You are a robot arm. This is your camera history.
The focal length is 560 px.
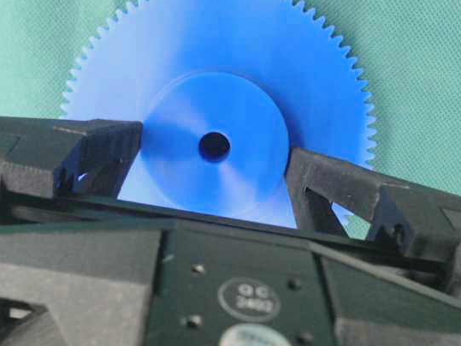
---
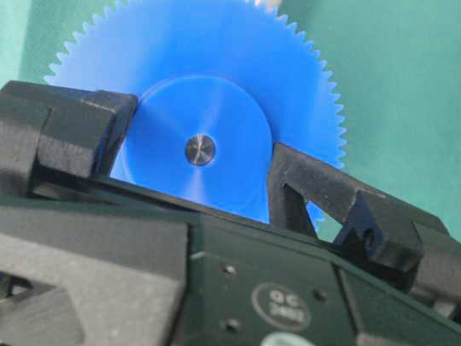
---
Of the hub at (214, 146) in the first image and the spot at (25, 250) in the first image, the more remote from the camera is the hub at (214, 146) in the first image.
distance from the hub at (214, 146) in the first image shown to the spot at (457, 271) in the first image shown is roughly 95 millimeters
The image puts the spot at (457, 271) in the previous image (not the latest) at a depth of 120 millimeters.
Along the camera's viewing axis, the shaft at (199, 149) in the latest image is 177 millimeters out.
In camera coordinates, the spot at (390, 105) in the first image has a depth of 191 millimeters.
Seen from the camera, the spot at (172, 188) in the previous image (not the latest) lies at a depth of 191 millimeters.
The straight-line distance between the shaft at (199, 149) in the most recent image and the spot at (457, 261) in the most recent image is 84 millimeters.
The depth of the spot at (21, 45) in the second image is 238 millimeters.
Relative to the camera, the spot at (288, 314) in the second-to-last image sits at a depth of 84 millimeters.
